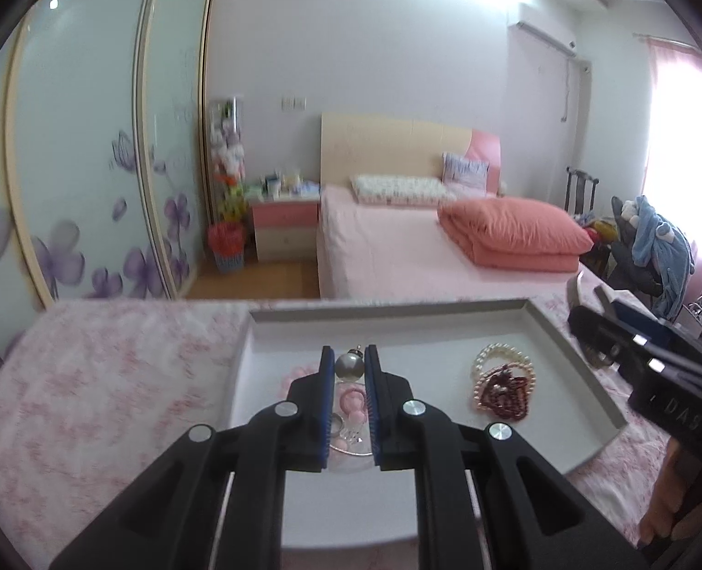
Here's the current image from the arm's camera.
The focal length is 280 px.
The spot at (374,477) vs the silver ball pendant at (349,366): is the first one nearer the camera?
=> No.
Estimate depth: the spot at (174,313).
=> About 29.9 cm.
How much distance separates the camera from the spot at (269,460)?
=> About 5.2 cm.
Seen from the camera, which is farther off, the spot at (171,202) or the spot at (520,393)?
=> The spot at (171,202).
Which would the camera see as farther away: the spot at (253,375) or the spot at (434,73)?
=> The spot at (434,73).
Length of the straight line joining the spot at (269,460) and the spot at (253,375)?
=> About 19.7 cm.
